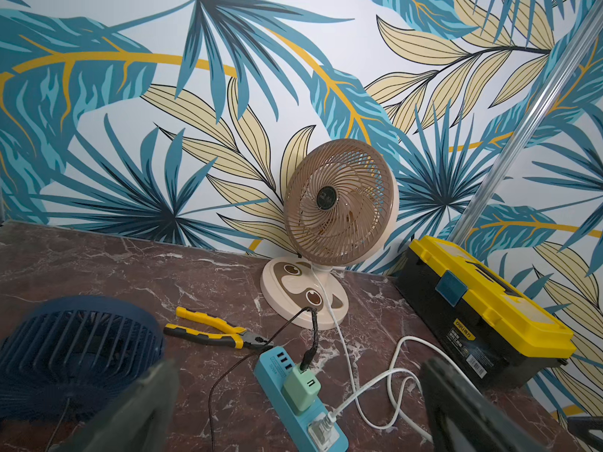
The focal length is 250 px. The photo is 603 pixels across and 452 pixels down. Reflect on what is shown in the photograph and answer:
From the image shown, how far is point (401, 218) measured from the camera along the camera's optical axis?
2.674 feet

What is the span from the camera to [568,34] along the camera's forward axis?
686mm

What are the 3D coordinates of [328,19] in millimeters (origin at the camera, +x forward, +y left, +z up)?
(517, -56, 398)

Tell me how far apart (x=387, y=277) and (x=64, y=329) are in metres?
0.814

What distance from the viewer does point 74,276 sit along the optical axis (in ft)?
1.386

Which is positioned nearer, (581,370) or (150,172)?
(150,172)

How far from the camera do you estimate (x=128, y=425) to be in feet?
0.227

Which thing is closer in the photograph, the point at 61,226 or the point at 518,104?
the point at 61,226

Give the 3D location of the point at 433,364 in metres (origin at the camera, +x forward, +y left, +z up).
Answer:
(0.089, -0.046, -0.045)

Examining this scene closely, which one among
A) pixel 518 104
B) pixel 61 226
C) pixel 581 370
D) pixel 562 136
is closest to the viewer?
pixel 61 226

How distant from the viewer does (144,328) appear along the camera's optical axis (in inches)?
10.50

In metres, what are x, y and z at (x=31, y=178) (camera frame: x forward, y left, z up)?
(0.480, 0.522, 0.086)

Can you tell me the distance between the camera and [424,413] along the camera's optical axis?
1.493 feet

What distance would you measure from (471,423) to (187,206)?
617 mm

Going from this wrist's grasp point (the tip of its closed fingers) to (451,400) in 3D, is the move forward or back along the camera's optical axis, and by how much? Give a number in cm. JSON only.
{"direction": "back", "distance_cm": 1.8}

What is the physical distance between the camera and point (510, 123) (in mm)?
768

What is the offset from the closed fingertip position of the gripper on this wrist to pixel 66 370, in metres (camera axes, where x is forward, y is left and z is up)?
(0.118, 0.200, -0.066)

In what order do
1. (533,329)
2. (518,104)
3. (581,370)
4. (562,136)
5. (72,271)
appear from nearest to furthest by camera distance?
(72,271) → (533,329) → (581,370) → (562,136) → (518,104)

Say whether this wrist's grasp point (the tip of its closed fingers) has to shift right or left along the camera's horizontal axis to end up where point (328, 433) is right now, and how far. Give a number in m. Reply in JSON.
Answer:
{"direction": "right", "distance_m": 0.036}

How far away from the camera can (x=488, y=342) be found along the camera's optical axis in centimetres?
54.1

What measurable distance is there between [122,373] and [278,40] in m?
0.564

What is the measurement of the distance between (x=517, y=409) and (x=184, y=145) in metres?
0.889

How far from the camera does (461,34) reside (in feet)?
2.004

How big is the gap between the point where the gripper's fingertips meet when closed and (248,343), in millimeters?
368

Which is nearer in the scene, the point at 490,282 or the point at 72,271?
the point at 72,271

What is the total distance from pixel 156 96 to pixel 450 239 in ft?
3.117

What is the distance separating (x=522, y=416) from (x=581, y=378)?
194 millimetres
